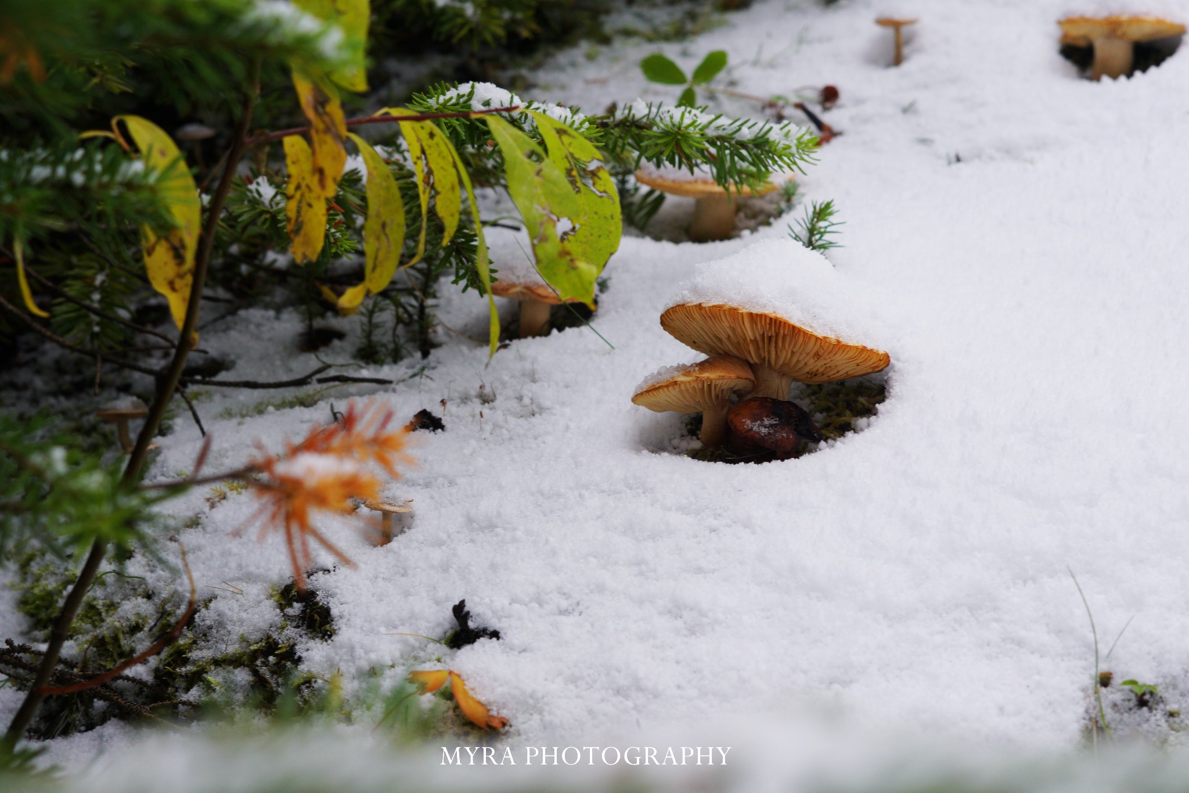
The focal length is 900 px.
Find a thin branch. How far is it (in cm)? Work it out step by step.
Position in the image: (381, 121)
Edges: (248, 140), (518, 107)
Apparent span = sqrt((518 - 248)^2 + (140 - 107)^2) = 272 px
Physical span: about 8.5 cm
Distance from the camera = focal length * physical span / apparent span = 900 * 8.5 / 272 = 28.1 cm
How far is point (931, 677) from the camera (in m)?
0.292
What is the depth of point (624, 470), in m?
0.382
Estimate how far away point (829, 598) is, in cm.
31.8
